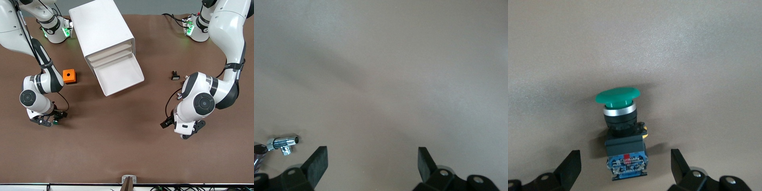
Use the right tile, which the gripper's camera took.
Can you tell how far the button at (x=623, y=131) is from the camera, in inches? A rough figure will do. approximately 5 inches
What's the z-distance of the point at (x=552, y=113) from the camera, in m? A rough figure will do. approximately 0.15 metres
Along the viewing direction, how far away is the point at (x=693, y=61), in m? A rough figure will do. approximately 0.15 metres
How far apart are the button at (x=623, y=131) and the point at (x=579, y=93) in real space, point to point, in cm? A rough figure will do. approximately 6 centimetres
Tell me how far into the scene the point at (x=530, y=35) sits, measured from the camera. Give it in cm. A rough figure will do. approximately 14 centimetres
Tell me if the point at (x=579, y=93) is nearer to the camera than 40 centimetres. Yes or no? yes
